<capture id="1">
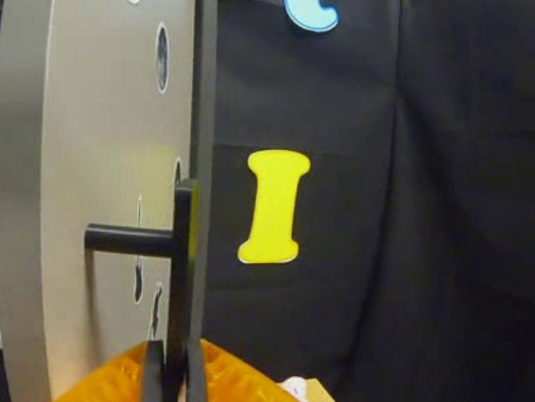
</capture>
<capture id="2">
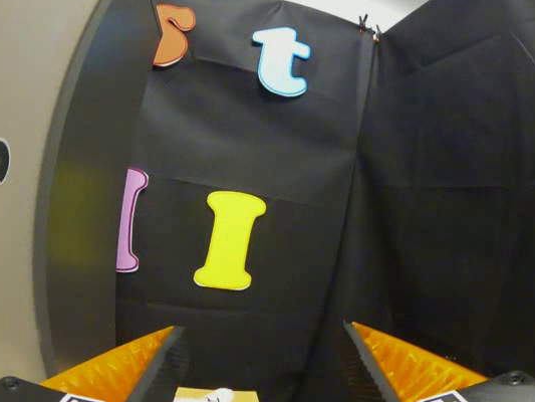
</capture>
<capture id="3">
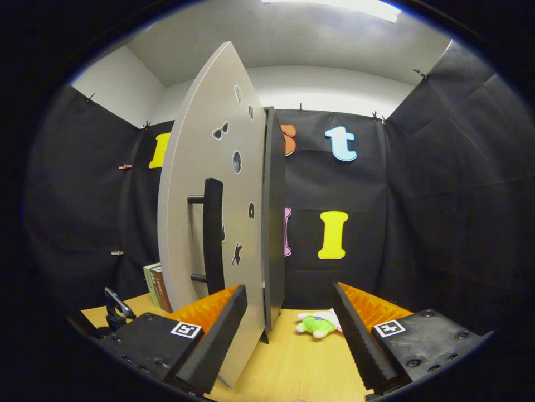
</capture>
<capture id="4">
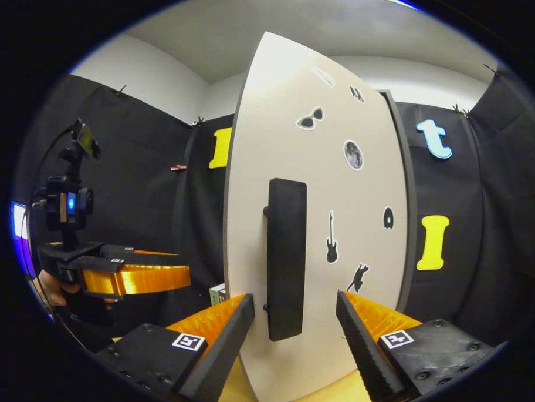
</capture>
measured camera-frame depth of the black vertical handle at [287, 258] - 14.6cm
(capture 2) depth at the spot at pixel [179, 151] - 81.1cm
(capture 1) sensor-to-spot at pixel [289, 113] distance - 101.2cm
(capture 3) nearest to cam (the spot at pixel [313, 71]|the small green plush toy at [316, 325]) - The small green plush toy at [316, 325]
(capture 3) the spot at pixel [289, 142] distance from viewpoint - 98.3cm
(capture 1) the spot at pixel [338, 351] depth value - 122.9cm
